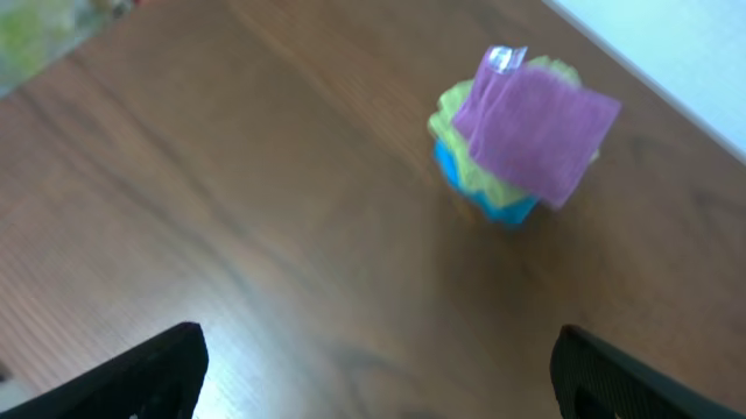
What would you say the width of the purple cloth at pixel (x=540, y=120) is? 0.130 m
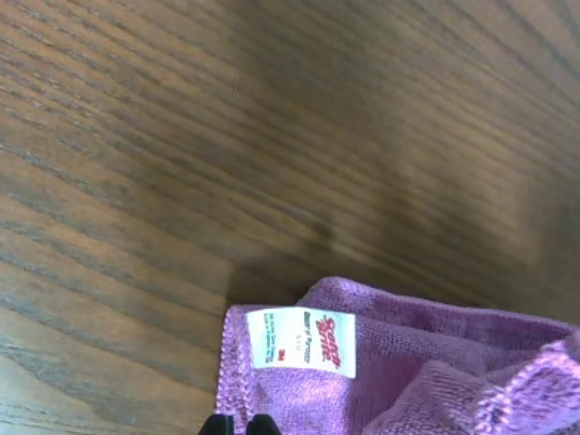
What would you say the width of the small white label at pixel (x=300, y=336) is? 0.021 m
